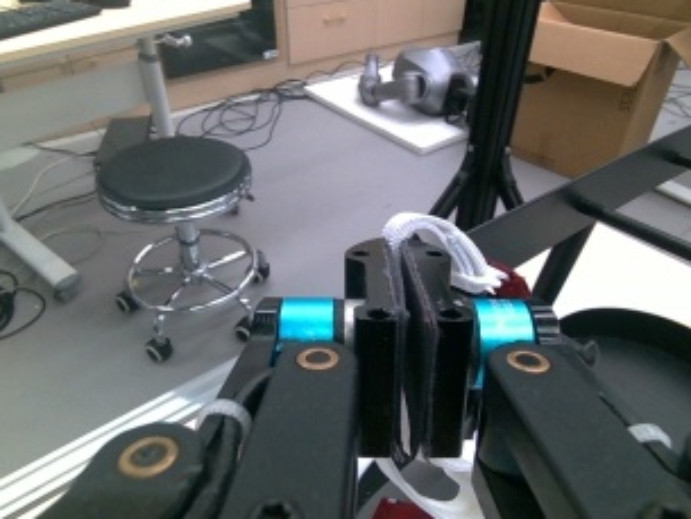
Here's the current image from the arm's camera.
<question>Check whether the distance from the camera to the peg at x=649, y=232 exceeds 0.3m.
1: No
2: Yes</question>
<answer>1</answer>
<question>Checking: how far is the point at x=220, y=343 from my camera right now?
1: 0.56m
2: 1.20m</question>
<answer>2</answer>
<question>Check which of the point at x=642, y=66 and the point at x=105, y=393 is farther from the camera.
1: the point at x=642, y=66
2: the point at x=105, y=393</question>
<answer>1</answer>
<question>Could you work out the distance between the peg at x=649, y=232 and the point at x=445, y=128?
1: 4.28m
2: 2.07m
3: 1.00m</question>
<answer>2</answer>
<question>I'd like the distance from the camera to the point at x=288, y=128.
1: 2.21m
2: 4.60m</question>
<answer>1</answer>
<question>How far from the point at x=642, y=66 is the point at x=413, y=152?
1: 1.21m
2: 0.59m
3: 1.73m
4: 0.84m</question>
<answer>4</answer>
